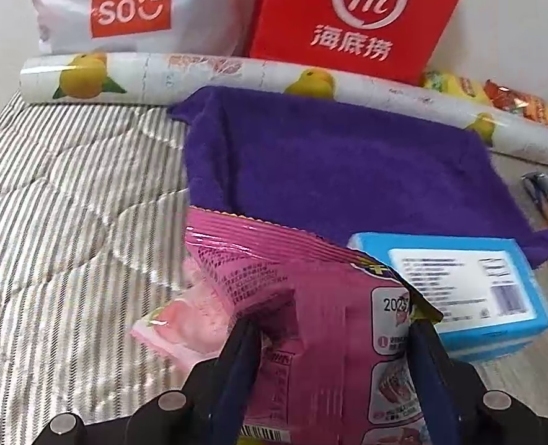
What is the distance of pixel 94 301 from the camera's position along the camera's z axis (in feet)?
0.78

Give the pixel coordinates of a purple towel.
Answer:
[340, 167]

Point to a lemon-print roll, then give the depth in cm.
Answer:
(278,80), 38.1 cm

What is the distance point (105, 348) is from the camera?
219mm

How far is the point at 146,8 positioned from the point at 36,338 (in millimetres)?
311

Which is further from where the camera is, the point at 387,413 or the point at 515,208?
the point at 515,208

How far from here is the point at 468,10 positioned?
1.590ft

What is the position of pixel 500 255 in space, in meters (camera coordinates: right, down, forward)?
(0.178, 0.026, 0.262)

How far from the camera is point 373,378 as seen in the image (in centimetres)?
10.0

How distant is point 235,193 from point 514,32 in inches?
22.64

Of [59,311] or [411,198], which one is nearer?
[59,311]

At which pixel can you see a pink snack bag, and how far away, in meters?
(322, 297), 0.106 meters

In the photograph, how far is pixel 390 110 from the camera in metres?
0.42

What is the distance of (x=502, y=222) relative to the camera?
360 millimetres

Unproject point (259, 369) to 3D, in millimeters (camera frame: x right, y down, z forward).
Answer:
(-5, 44, 108)

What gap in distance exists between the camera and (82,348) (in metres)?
0.21

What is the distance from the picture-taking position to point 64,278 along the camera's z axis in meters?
0.24

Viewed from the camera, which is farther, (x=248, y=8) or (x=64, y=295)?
(x=248, y=8)

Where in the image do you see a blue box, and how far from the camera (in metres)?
(464, 290), 0.230 metres

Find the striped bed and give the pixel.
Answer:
(30, 266)

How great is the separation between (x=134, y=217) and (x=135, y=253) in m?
0.04

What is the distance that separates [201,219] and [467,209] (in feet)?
1.15
